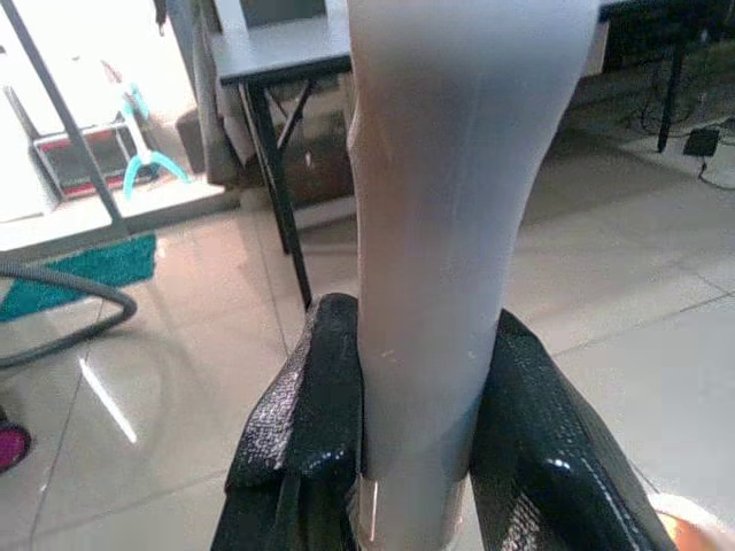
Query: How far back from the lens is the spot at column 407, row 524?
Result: 8.3 cm.
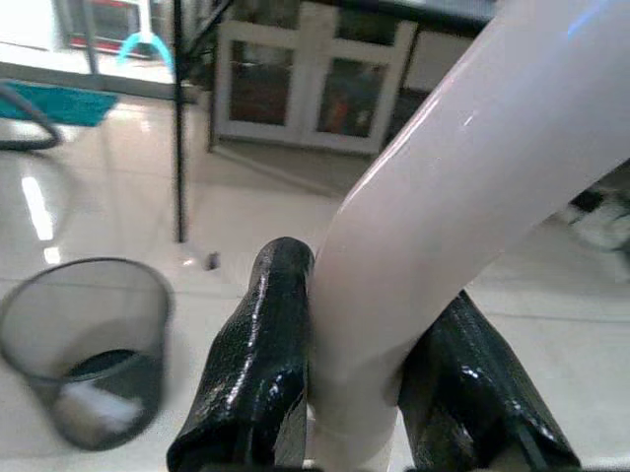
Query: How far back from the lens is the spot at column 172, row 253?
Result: 95.9 cm.
